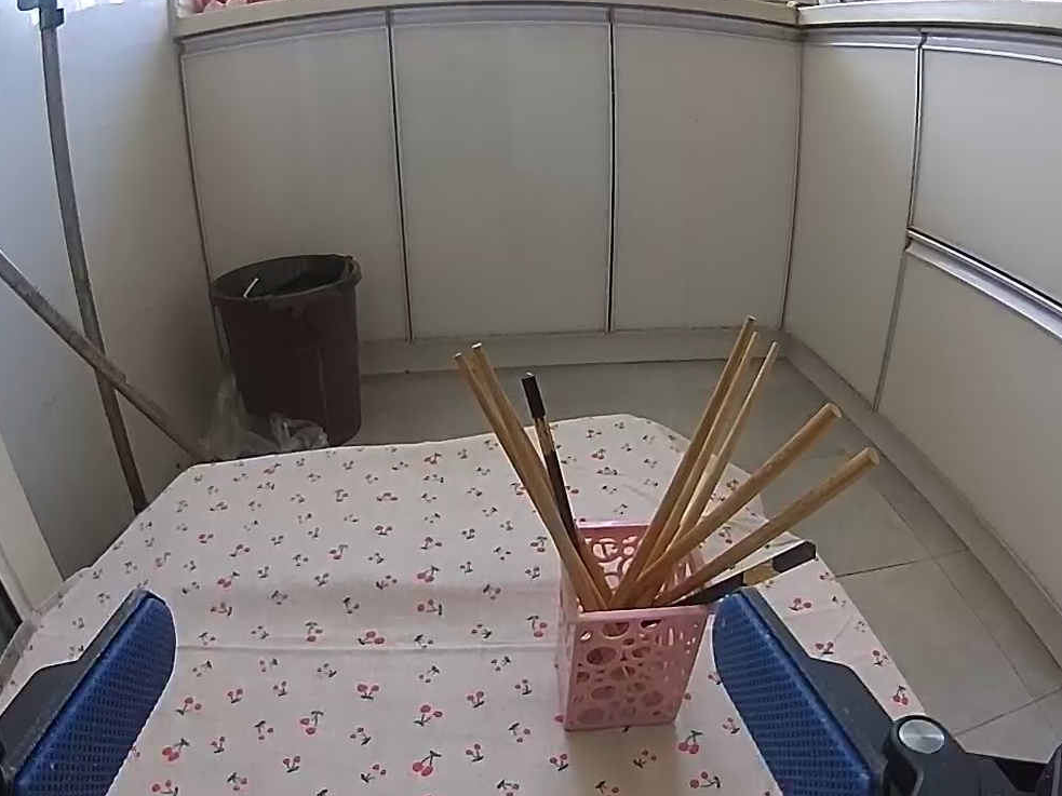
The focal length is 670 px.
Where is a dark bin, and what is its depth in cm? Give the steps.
Position in the image: (292, 341)
Endpoints: (228, 349), (359, 348)
Apparent size = √((359 - 228)² + (349 - 348)²) = 131 px
Actual size ≈ 22.0 cm
Depth = focal length · actual size / apparent size = 670 · 22.0 / 131 = 112.5 cm
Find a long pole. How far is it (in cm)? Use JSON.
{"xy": [76, 228], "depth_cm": 61.3}
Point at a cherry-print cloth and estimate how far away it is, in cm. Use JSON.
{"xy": [362, 725], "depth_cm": 36.2}
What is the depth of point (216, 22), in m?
1.01
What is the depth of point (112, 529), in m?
0.82
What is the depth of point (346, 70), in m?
1.07
